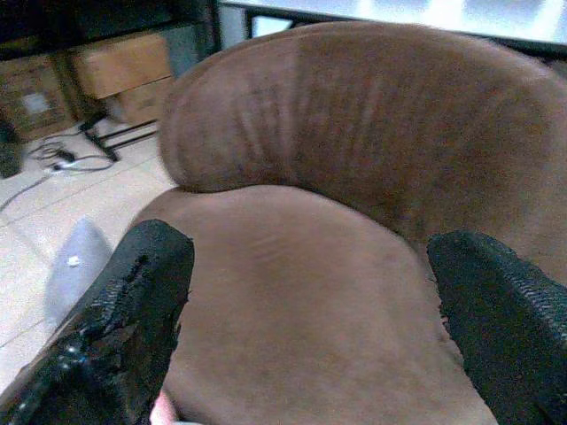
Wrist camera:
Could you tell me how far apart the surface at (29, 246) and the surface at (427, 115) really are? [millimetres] about 1299 mm
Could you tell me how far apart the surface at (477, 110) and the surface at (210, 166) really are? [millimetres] about 540 mm
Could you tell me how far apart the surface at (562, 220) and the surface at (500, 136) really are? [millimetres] about 171 mm
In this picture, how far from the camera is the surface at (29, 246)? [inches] about 47.8 in
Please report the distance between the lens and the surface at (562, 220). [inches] about 15.7 in
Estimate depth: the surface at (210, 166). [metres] about 0.817 m
